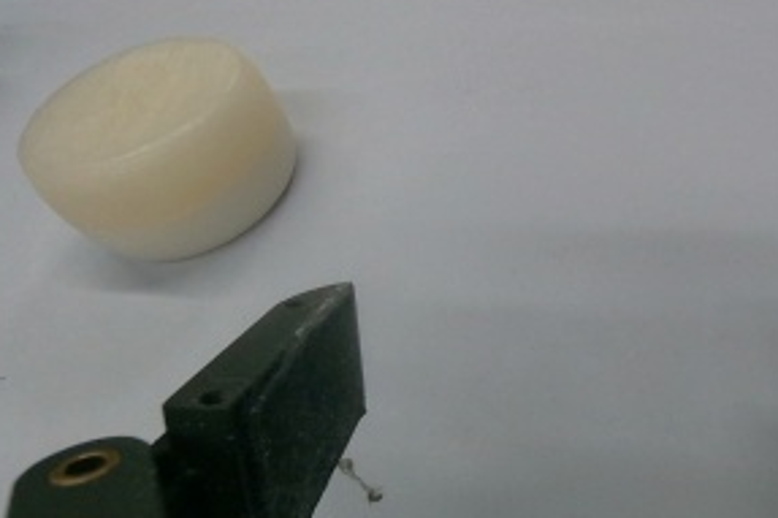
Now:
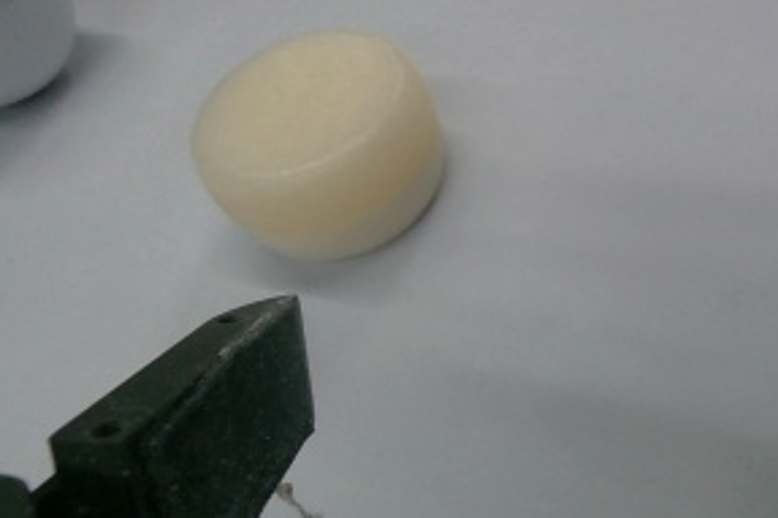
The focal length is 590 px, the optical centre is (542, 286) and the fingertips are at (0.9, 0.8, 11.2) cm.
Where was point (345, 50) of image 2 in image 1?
[181, 52]
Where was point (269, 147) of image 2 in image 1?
[96, 142]
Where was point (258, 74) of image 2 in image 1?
[93, 80]
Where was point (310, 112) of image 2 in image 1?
[140, 108]
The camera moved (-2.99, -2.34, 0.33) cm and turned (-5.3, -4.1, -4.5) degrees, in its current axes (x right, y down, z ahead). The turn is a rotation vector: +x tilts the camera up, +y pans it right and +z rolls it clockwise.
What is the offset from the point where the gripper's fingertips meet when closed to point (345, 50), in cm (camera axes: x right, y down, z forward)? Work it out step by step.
Match in image 1: (181, 52)
Lens distortion: small
With the camera's turn undone = (181, 52) rotated by (5.3, 4.1, 4.5) degrees = (244, -29)
Shift in x = 244 - 345 = -101 px
Pixels from centre = 244 - 542 = -298 px
Depth = (focal length * move right - pixels from centre * move ahead) / shift = (590 * (-2.99) - (-298) * 0.33) / (-101) = (-1764.1 - (-98.34)) / (-101) = -1665.76 / (-101) = 16.5 cm
Right of the camera = (x - centre x) * depth / focal length = (345 - 542) * 16.5 / 590 = -5.5 cm
Down from the camera = (y - centre y) * depth / focal length = (50 - 286) * 16.5 / 590 = -6.6 cm
Offset = (right, down, depth) - fingertips = (-5.5, -6.6, 16.5) - (0.9, 0.8, 11.2) = (-6.4, -7.4, 5.3) cm
Would the fingertips close on that exact spot? no
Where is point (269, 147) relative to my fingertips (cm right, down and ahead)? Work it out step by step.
Match in image 1: (96, 142)
Lens distortion: small
With the camera's turn undone = (96, 142) rotated by (5.3, 4.1, 4.5) degrees = (162, 59)
Shift in x = 162 - 269 = -107 px
Pixels from centre = 162 - 542 = -380 px
Depth = (focal length * move right - pixels from centre * move ahead) / shift = (590 * (-2.99) - (-380) * 0.33) / (-107) = (-1764.1 - (-125.4)) / (-107) = -1638.7 / (-107) = 15.3 cm
Right of the camera = (x - centre x) * depth / focal length = (269 - 542) * 15.3 / 590 = -7.1 cm
Down from the camera = (y - centre y) * depth / focal length = (147 - 286) * 15.3 / 590 = -3.6 cm
Offset = (right, down, depth) - fingertips = (-7.1, -3.6, 15.3) - (0.9, 0.8, 11.2) = (-8.0, -4.4, 4.1) cm
Would the fingertips close on that exact spot? no
